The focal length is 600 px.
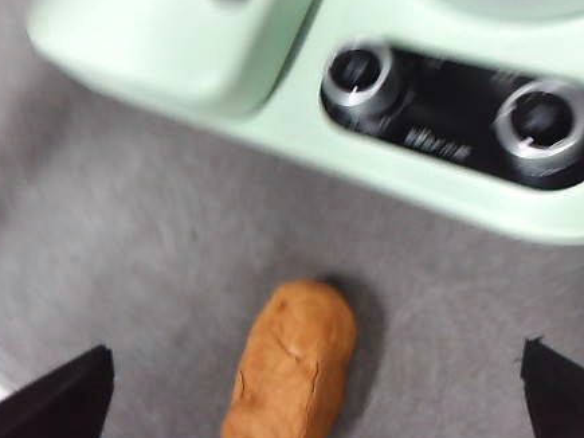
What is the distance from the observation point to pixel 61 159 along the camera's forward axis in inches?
17.75

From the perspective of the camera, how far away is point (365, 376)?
31.7cm

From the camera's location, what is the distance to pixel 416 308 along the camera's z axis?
31.5cm

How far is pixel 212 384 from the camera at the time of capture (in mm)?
354

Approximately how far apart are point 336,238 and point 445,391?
0.101 metres

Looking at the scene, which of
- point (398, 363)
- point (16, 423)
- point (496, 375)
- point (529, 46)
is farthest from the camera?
point (398, 363)

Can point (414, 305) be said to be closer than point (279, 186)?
Yes

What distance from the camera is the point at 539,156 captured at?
0.237 m

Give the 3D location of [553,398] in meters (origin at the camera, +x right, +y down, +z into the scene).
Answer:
(0.046, 0.031, 0.105)

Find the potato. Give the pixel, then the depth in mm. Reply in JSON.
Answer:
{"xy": [292, 372], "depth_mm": 284}

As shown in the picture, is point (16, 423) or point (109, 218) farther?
point (109, 218)

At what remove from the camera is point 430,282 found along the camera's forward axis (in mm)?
315

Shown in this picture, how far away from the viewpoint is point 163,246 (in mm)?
393

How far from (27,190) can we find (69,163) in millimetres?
40

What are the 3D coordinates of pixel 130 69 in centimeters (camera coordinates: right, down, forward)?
(-8.4, -7.9, 32.2)

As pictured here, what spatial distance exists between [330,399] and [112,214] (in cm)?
20.6

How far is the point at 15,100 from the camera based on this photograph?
488 millimetres
